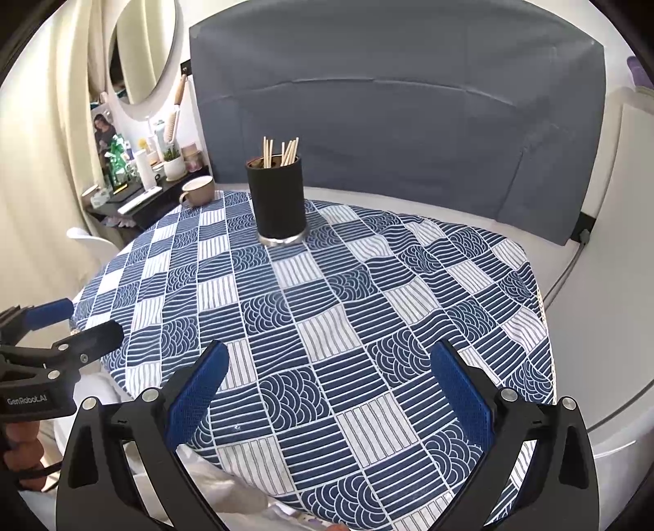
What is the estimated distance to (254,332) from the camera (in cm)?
34.9

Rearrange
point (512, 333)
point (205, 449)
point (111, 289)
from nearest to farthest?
point (205, 449) < point (512, 333) < point (111, 289)

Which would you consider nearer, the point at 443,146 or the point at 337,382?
the point at 337,382

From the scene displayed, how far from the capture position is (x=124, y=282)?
441mm

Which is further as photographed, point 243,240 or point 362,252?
point 243,240

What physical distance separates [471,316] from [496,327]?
4.9 cm

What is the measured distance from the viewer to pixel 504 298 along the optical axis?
1.202 feet

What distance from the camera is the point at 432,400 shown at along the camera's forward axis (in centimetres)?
25.9

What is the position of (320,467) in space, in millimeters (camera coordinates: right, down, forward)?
(-6, 209, 210)

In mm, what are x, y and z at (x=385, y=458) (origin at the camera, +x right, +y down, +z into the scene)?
(64, 203, 213)

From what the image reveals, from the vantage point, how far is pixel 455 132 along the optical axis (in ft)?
1.469

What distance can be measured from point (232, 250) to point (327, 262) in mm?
204

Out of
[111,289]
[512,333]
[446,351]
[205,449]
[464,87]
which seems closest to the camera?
[446,351]

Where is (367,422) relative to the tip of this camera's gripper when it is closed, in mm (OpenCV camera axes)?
(46, 136, 118)

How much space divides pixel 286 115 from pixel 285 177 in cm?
29.2

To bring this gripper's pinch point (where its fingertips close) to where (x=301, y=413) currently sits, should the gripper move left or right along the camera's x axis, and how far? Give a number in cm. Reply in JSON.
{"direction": "left", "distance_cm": 3.0}

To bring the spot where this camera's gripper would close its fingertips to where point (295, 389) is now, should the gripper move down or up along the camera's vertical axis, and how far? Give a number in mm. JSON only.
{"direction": "down", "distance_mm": 107}

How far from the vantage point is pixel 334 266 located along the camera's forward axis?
1.477 ft

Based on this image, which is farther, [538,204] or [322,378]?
[538,204]

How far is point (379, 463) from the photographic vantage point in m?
0.209

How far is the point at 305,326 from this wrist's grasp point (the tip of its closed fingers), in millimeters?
233

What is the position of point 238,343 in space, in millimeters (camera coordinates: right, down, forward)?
(-126, 103, 335)

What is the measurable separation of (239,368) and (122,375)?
213 mm

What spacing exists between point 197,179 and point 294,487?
31.47 inches

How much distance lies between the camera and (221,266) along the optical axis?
1.527 feet

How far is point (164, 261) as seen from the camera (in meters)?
0.485

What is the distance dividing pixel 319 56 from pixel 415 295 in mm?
575
